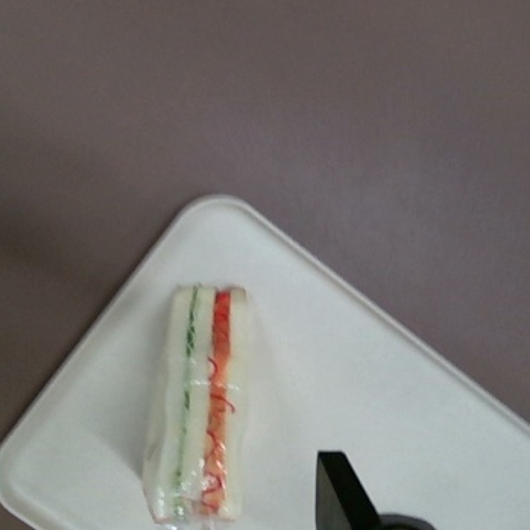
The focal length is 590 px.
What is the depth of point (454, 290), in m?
0.413
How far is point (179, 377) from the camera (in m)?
0.357
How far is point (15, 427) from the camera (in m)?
0.402
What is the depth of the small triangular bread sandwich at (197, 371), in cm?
36.5
